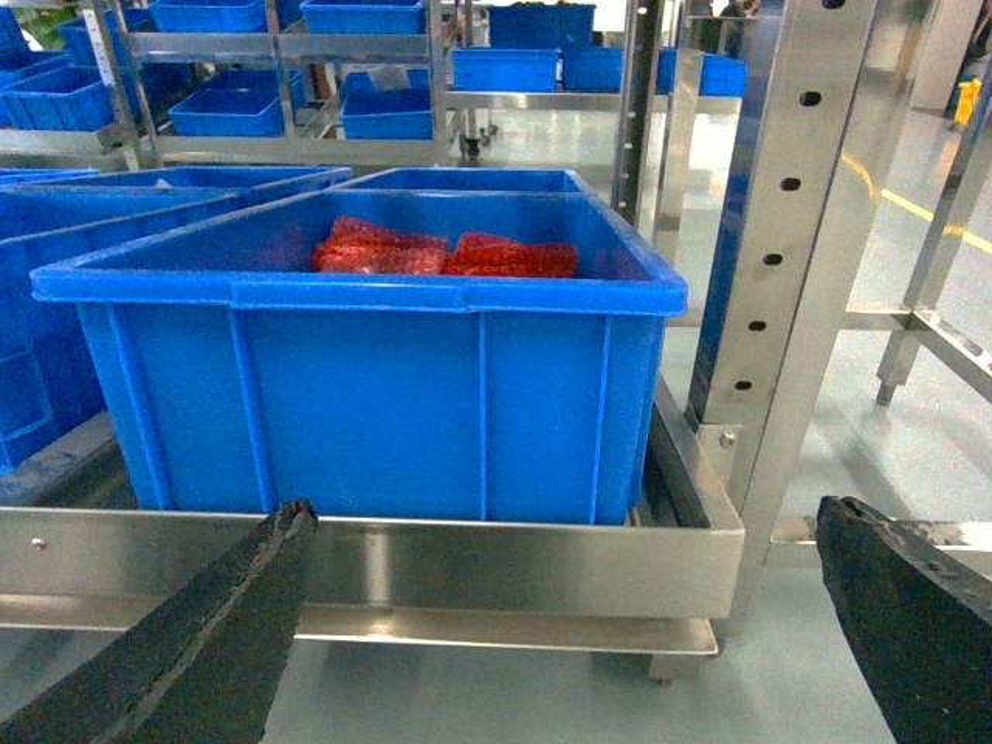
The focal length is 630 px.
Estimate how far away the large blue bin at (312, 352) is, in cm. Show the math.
Real size ≈ 31.6 cm
Edges: (90, 347), (657, 361)
Size in the image = √((657 − 90)² + (361 − 347)²) = 567 px
Distance = focal length × real size / size in the image = 630 × 31.6 / 567 = 35.1 cm
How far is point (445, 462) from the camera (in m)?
0.37
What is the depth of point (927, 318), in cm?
107.5
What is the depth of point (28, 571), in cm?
39.5
